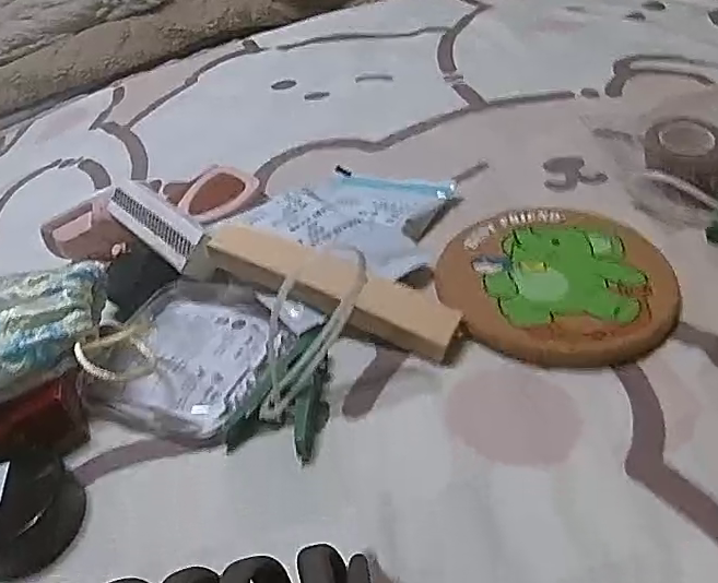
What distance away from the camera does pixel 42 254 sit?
362mm

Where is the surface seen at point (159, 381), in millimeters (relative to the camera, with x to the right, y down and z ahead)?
(-73, 33, 240)

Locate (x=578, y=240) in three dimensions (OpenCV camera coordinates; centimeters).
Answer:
(9.1, -2.5, 27.2)

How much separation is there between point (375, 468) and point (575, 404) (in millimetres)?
69

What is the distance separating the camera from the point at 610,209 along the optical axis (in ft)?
0.978

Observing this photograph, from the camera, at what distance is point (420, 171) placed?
0.349 metres

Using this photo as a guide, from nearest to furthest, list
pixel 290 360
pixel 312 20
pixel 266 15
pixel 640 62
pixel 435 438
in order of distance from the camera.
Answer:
pixel 435 438 → pixel 290 360 → pixel 640 62 → pixel 312 20 → pixel 266 15

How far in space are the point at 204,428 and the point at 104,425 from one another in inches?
1.85

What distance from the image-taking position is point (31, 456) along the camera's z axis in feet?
0.682

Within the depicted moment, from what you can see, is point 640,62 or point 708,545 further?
point 640,62

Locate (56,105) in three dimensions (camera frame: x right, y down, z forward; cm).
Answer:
(-29.5, -21.1, 64.3)

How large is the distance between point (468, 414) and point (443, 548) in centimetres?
5.1

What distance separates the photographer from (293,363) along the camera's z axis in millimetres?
236

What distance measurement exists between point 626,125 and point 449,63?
154 mm

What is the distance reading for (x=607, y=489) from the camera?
0.181 metres

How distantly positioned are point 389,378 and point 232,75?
0.386 meters

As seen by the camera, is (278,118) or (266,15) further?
(266,15)

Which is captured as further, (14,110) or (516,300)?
(14,110)

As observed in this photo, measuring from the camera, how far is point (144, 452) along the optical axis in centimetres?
22.2

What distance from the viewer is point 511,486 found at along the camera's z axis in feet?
0.613

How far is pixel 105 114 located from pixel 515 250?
15.97 inches

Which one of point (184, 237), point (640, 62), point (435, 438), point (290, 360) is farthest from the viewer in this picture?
point (640, 62)

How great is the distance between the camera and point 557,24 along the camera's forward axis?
51.4cm
